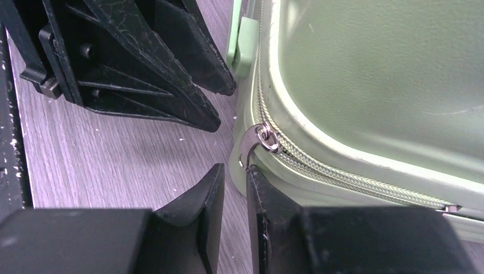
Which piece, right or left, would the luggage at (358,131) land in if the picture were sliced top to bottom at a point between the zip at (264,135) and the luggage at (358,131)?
right

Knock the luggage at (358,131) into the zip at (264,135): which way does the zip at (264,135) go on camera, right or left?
left

